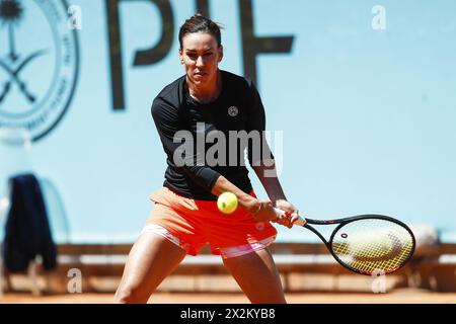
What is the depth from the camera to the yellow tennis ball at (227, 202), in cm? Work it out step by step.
Opposite edges: (227, 191), (227, 214)
Physical size across the view ≈ 8.8 cm
Size in pixels = 214 - 191 = 23 px
Focal length ≈ 1860 px
Depth = focal length · physical size / size in pixels = 1860 · 8.8 / 23 = 711.7 cm
